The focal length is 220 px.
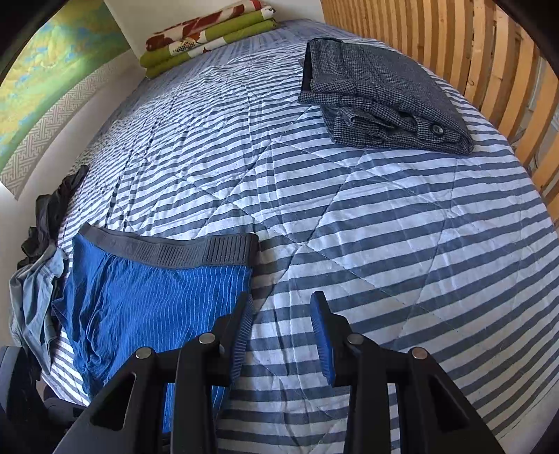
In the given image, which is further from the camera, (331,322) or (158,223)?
(158,223)

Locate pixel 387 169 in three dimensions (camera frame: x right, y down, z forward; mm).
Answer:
(110, -75, 194)

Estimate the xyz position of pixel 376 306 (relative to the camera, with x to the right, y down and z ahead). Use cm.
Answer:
(7.2, 4.8, 14.6)

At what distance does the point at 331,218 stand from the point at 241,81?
0.40m

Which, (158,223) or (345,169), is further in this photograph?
(158,223)

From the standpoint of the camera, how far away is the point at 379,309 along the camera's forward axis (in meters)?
0.14

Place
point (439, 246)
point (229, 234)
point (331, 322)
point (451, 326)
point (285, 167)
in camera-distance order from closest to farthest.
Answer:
1. point (331, 322)
2. point (451, 326)
3. point (439, 246)
4. point (229, 234)
5. point (285, 167)

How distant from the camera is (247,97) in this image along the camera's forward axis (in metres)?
0.33

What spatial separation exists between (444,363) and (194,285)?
0.737 feet

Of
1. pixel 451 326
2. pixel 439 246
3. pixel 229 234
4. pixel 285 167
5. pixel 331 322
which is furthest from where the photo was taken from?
pixel 285 167

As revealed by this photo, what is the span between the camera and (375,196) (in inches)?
7.27

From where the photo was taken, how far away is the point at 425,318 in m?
0.13

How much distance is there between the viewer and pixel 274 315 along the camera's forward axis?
16.3 cm

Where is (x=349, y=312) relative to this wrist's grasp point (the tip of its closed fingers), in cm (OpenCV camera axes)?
(5.0, 1.6, 2.1)

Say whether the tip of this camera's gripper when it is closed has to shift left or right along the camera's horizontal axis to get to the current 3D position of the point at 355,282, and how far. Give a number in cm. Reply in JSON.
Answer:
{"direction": "right", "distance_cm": 5.7}

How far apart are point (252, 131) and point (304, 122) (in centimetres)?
7.2

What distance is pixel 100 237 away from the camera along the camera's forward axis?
10.49 inches

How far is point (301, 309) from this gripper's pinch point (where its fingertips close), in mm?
37

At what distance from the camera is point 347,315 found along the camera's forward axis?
5.89 inches

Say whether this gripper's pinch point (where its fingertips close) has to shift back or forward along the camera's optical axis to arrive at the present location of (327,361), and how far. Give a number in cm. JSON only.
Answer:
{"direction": "back", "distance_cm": 5.9}

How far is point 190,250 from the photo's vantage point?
205 mm

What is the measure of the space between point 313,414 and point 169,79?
1.22 m

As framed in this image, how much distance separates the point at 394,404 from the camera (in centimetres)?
10.8

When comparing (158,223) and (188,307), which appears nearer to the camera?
(188,307)

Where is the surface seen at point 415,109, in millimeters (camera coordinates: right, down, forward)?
(147, -145, 167)

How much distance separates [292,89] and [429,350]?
15.69 inches

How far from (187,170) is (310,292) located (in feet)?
0.77
